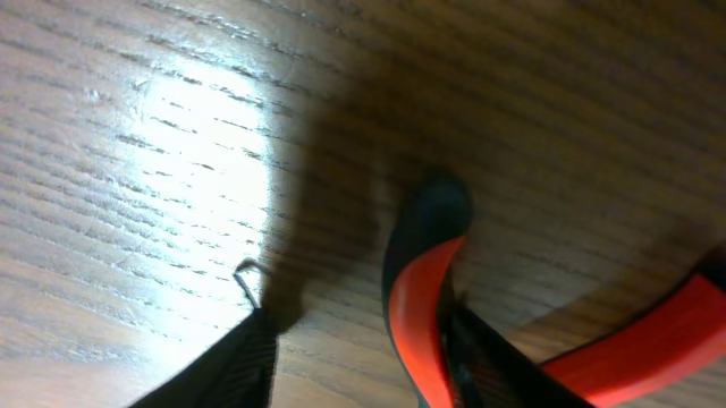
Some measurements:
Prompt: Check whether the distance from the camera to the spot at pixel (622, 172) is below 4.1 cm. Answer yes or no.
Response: No.

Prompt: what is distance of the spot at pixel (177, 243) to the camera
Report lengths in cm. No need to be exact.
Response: 9 cm from the camera.

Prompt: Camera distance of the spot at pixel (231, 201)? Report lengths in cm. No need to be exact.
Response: The depth is 8 cm.

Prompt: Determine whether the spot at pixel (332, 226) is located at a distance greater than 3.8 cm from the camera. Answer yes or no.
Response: Yes.

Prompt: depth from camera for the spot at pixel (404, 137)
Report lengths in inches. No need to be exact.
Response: Approximately 3 in.

